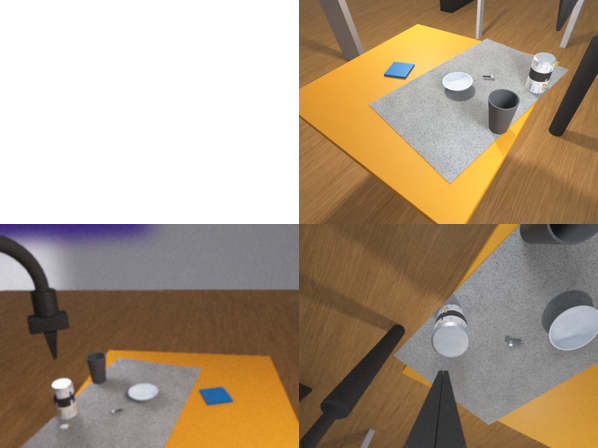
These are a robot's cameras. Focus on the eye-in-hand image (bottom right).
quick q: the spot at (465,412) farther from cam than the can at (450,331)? yes
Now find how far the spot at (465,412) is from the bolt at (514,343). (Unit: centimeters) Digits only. 122.4
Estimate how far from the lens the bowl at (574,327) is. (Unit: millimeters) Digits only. 358
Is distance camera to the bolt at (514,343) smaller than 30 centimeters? no
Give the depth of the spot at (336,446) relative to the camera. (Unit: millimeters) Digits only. 1688
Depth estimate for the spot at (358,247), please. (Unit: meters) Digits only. 0.843
